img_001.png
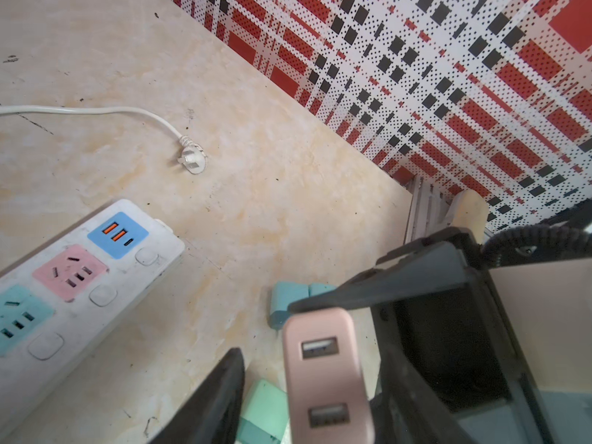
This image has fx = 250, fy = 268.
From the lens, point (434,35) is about 40.4 cm away.
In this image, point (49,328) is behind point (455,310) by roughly 7.8 cm.
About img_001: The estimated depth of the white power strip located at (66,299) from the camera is 20.6 cm.
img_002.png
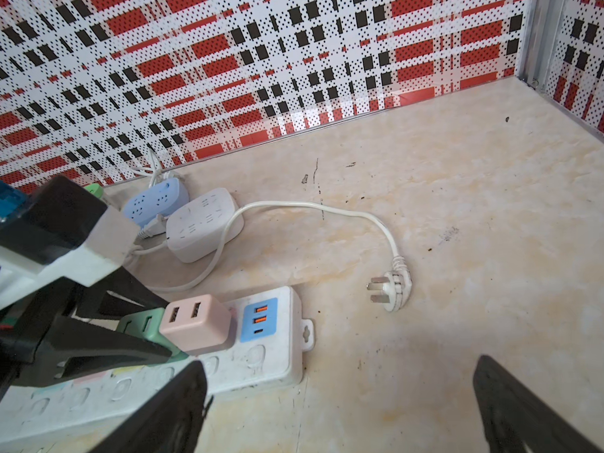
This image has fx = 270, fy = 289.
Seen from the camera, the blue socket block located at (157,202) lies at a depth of 47.4 cm.
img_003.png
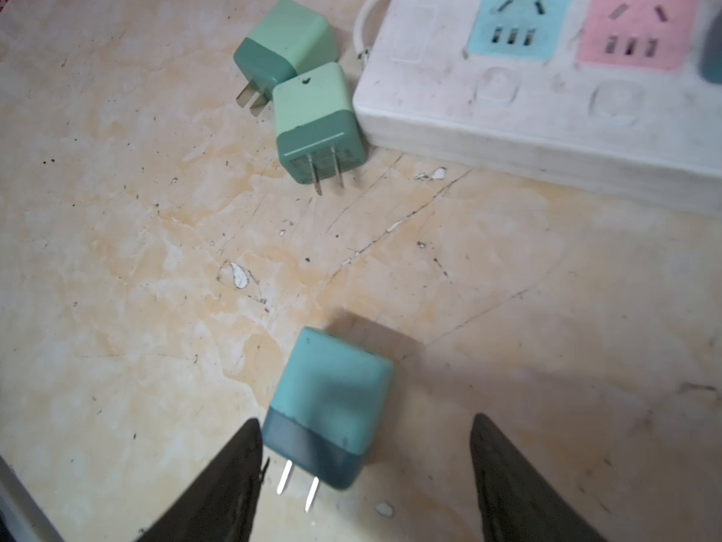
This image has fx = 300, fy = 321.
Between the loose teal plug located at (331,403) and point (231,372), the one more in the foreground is the loose teal plug located at (331,403).
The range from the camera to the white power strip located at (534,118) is 11.5 cm.
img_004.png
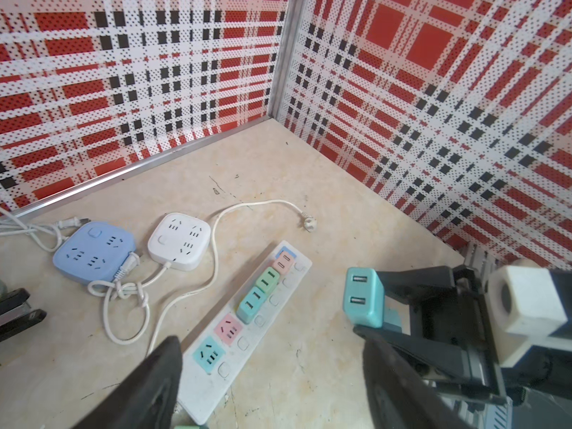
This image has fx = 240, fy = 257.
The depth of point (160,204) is 51.5 cm.
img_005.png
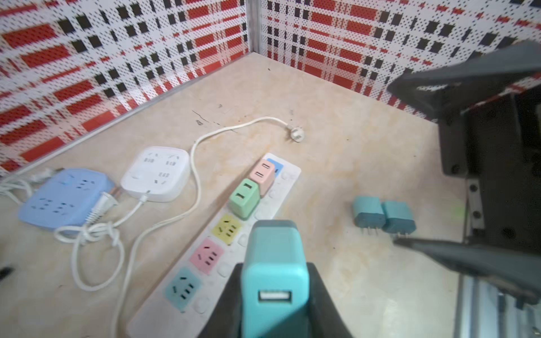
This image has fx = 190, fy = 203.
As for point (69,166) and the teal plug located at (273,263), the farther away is point (69,166).
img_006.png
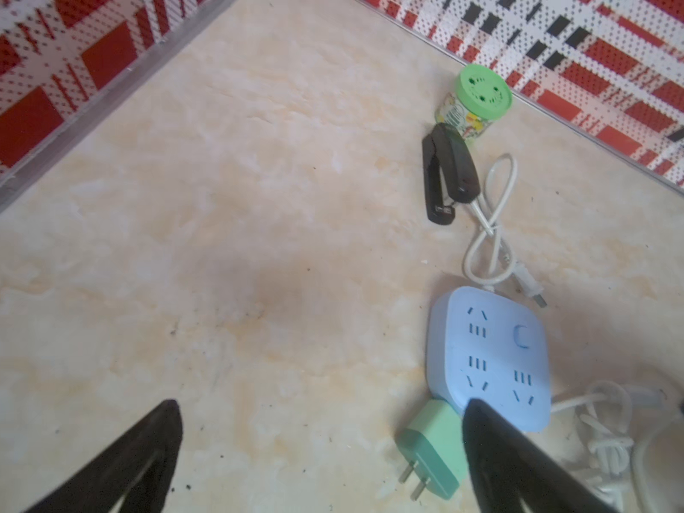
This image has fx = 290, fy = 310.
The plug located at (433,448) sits 21.0 cm from the camera.
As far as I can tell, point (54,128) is 27.1 cm from the camera.
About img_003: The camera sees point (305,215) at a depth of 16.7 cm.
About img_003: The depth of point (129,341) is 18.0 cm.
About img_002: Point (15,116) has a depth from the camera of 63.9 cm.
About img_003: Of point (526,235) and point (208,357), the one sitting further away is point (208,357).
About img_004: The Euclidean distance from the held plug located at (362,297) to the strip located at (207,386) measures 26.2 cm.
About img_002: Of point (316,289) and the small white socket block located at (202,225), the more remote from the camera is the small white socket block located at (202,225).
